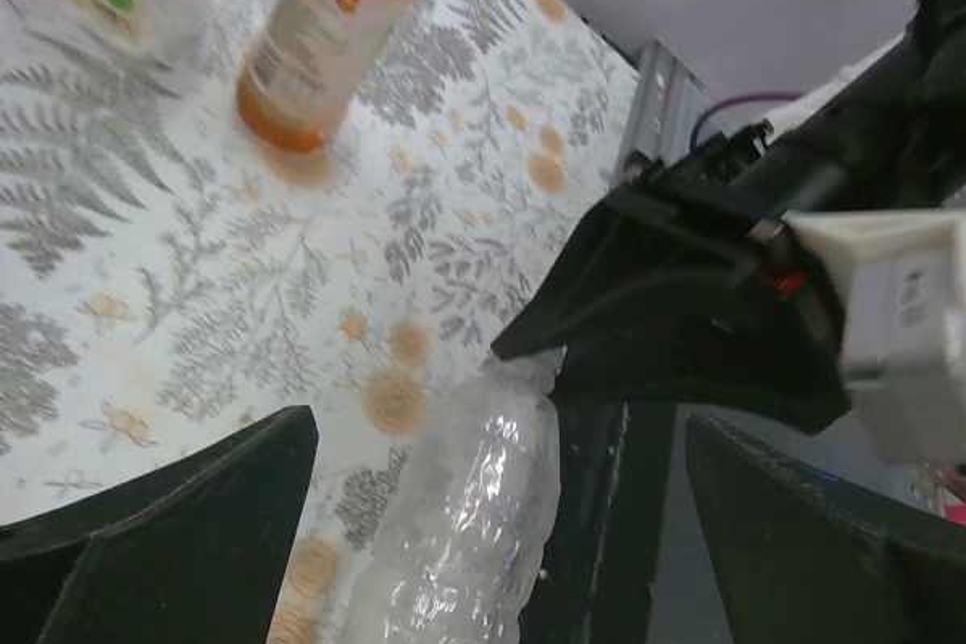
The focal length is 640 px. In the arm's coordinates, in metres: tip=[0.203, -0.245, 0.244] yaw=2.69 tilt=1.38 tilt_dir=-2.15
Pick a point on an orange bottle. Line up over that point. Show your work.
Orange bottle: at (342, 2)
Going straight down, the gripper lands at: (253, 545)
Error right in the image: about -0.034 m (measured in the arm's xy plane; from this camera angle, the point appears right of the landing spot)
Error up in the image: about 0.229 m
Image right, in the arm's axes = (cos(yaw), sin(yaw)) = (cos(2.69), sin(2.69)) = (-0.900, 0.436)
Image up, in the arm's axes = (-sin(yaw), cos(yaw)) = (-0.436, -0.900)
Move = error right * image right + error up * image up = -0.034 * (-0.900, 0.436) + 0.229 * (-0.436, -0.900) = (-0.069, -0.221) m
New position = tip + move = (0.203, -0.245) + (-0.069, -0.221) = (0.134, -0.466) m
Length of the move = sqrt((-0.069)^2 + (-0.221)^2) = 0.232 m
Lined up to begin with (within 0.02 m)? 0.232 >= 0.02, so no
